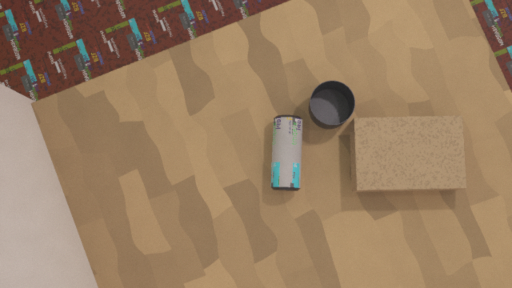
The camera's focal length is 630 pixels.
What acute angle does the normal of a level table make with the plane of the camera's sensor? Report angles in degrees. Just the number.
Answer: 83
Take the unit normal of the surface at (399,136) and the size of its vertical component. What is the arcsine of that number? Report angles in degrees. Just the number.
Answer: 90
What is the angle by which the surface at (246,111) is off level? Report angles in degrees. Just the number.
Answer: 0
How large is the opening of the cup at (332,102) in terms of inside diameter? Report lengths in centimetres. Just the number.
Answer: 8
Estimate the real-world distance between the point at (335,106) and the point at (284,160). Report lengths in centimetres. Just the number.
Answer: 15
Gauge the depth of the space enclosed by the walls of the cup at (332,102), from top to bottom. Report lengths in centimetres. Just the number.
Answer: 6
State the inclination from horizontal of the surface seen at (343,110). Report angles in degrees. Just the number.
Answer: 1
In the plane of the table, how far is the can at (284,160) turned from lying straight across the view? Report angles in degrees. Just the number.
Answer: 88
